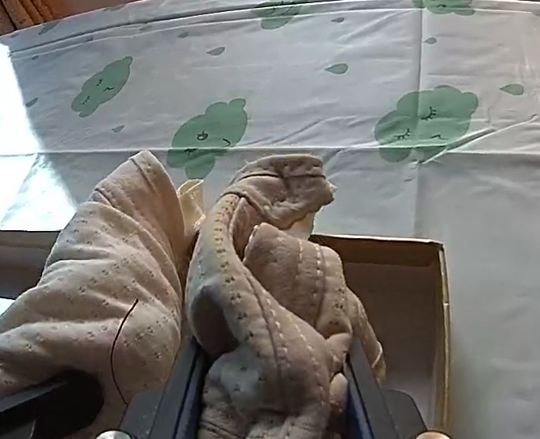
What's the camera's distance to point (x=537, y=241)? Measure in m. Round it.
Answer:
I'd estimate 0.16 m.
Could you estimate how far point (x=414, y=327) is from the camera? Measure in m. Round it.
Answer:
Around 0.15 m.
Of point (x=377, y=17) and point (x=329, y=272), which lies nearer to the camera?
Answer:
I'd say point (x=329, y=272).
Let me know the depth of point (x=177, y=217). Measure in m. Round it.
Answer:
Estimated at 0.15 m.
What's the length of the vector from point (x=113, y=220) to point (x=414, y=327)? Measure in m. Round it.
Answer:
approx 0.10 m
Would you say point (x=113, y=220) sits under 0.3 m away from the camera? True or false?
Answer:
true
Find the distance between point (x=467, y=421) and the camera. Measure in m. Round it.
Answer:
The depth is 0.13 m.
